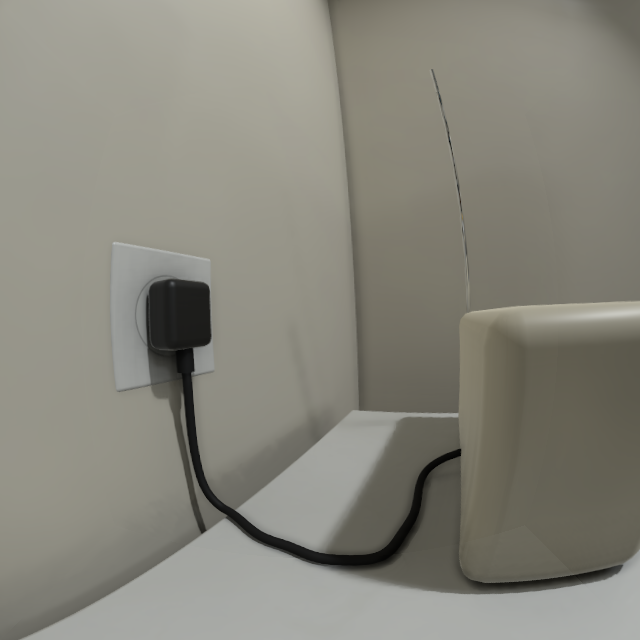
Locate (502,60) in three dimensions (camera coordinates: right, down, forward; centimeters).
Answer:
(37.7, -53.5, 38.0)

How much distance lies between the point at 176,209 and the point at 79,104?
9.8 centimetres

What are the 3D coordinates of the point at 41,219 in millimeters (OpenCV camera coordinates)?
(-132, -47, 95)

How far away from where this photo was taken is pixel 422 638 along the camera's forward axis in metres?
0.065

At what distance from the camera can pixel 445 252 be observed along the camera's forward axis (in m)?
0.464

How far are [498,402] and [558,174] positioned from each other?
0.532 meters

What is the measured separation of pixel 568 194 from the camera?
0.365 meters

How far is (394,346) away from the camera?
1.648ft

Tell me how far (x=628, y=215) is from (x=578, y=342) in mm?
554

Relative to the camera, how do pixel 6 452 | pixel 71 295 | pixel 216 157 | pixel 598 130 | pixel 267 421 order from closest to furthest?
pixel 6 452 → pixel 71 295 → pixel 216 157 → pixel 267 421 → pixel 598 130

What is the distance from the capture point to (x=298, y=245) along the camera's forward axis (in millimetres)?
340

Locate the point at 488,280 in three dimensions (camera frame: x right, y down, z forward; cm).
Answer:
(27.2, -6.4, 43.6)

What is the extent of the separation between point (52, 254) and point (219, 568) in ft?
0.573

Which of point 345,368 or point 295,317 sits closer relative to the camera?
point 295,317

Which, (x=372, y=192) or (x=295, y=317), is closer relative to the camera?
(x=295, y=317)

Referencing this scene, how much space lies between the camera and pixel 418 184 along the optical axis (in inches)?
18.76

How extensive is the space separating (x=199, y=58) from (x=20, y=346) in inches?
9.98

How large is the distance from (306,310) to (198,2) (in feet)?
1.196

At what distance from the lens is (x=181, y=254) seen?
18.3cm

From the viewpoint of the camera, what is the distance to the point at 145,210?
155 millimetres

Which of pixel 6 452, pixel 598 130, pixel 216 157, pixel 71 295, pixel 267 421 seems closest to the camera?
pixel 6 452

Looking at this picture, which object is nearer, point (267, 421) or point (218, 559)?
point (218, 559)

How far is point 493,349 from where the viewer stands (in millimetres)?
90
